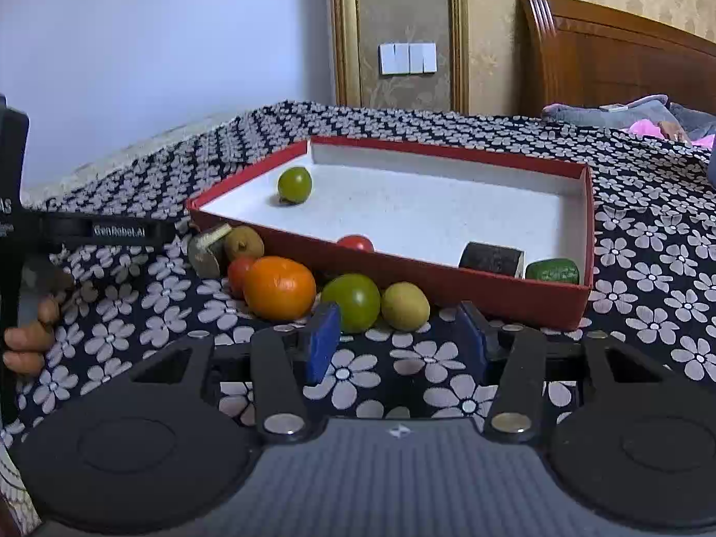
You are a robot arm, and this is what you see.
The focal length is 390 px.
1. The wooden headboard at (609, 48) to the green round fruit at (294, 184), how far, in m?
1.384
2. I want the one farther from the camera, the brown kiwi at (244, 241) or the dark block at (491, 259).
brown kiwi
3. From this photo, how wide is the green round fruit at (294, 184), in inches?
1.4
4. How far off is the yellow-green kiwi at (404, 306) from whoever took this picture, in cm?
20.7
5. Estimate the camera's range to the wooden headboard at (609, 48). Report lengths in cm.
121.3
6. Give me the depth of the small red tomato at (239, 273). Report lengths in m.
0.234
